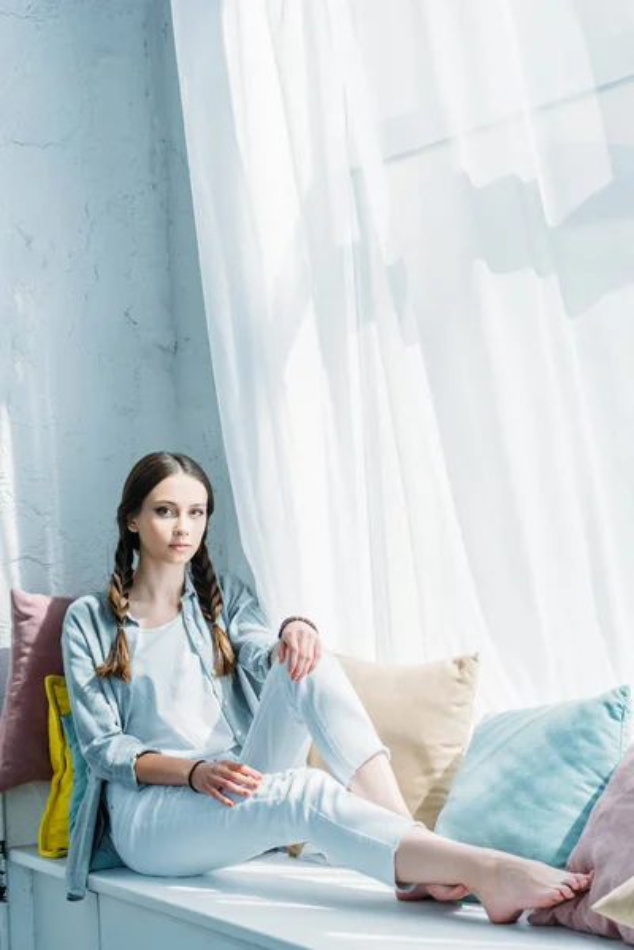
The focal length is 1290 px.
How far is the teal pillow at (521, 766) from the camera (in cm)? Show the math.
Edge pixels: (626, 686), (549, 865)
Physical size ≈ 32.0 cm
Apparent size = √((626 - 549)² + (865 - 686)²) = 195 px
Distance from the camera = focal length × physical size / apparent size = 1290 × 32.0 / 195 = 211.7 cm
